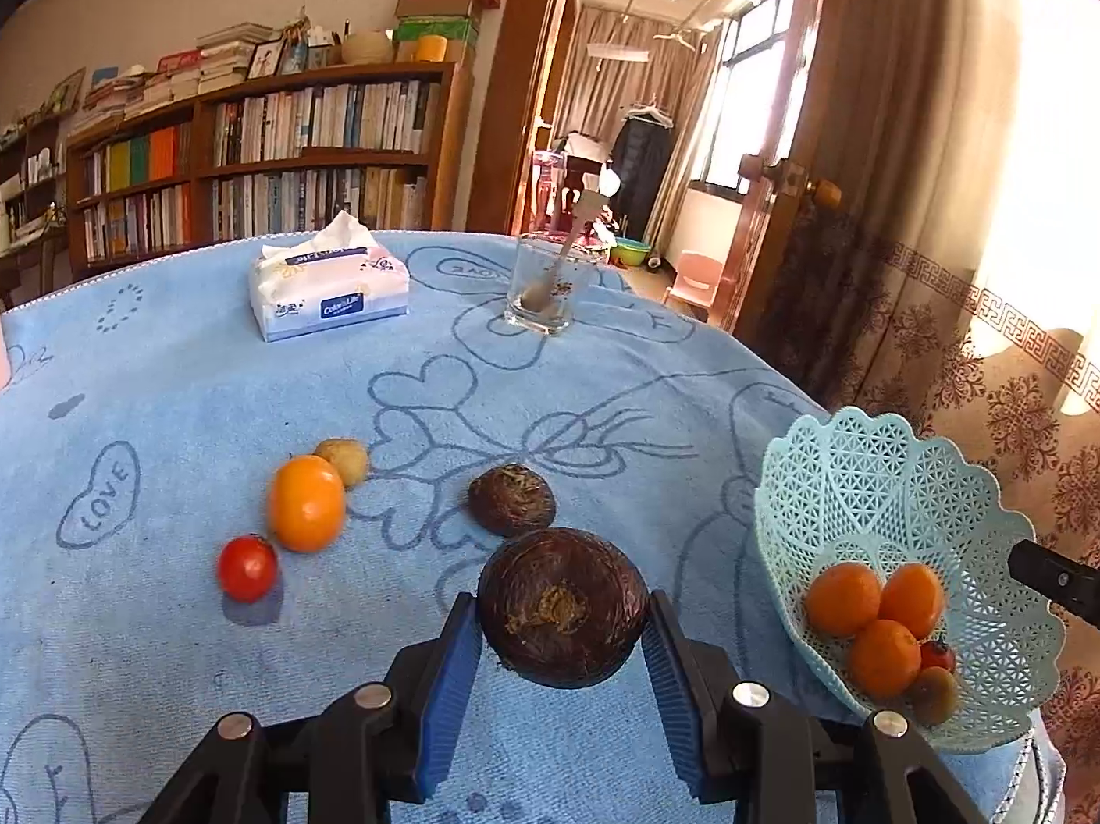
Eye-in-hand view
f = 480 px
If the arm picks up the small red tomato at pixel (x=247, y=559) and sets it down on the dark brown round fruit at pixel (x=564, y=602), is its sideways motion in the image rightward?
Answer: Yes
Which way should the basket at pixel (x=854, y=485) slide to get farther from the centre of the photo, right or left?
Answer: Right
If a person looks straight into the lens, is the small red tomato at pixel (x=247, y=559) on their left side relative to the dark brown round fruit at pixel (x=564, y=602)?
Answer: No
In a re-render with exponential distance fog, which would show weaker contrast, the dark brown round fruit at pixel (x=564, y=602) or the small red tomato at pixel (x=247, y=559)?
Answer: The small red tomato
